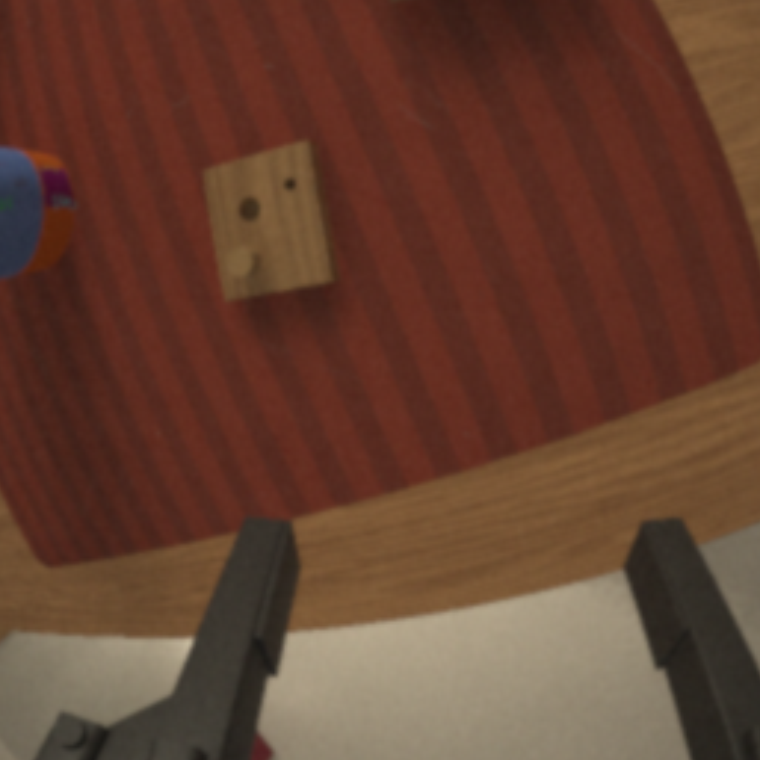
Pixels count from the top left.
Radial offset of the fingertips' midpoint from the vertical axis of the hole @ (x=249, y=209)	12.8 centimetres
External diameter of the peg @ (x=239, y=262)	1.3 centimetres
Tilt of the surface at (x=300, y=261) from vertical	90 deg
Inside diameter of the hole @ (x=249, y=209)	1.1 centimetres
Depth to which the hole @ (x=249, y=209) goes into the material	0.6 centimetres
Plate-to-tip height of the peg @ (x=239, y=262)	0.9 centimetres
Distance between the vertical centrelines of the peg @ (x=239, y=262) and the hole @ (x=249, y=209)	2.3 centimetres
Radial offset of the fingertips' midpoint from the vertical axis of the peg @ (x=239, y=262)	11.8 centimetres
